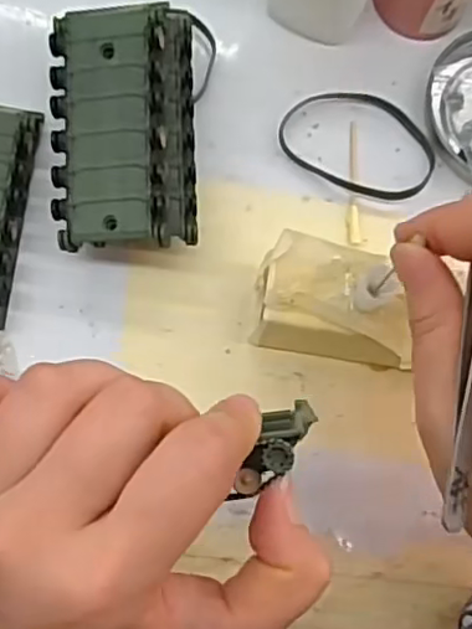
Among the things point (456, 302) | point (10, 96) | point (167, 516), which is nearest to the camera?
point (167, 516)

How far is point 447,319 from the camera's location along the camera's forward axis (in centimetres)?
22.1

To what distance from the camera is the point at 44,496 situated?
0.518ft

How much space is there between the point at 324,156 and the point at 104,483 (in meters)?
0.22

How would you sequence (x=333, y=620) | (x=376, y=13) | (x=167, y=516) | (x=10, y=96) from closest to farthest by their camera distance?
1. (x=167, y=516)
2. (x=333, y=620)
3. (x=10, y=96)
4. (x=376, y=13)

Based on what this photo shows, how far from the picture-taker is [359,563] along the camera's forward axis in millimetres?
274

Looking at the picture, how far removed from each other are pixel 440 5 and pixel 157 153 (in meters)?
0.15

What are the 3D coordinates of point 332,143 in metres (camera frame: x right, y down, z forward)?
(0.043, -0.074, 0.335)

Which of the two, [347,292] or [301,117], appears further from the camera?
[301,117]

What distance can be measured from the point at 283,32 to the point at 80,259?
0.14 m

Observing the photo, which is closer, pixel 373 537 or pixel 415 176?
pixel 373 537

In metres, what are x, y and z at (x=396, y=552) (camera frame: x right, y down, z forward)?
(0.066, 0.098, 0.275)

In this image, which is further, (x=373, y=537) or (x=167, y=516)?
(x=373, y=537)

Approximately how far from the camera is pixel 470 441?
0.672 feet

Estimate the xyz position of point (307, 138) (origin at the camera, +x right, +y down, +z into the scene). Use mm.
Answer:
(32, -76, 334)

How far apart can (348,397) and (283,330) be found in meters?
0.05

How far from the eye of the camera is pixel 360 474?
285 mm

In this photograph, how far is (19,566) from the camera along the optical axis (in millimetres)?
151

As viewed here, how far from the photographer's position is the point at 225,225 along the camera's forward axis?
317mm

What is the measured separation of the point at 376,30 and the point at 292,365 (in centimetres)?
16.9

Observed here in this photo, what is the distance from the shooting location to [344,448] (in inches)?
11.37

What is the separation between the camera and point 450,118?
0.34 m
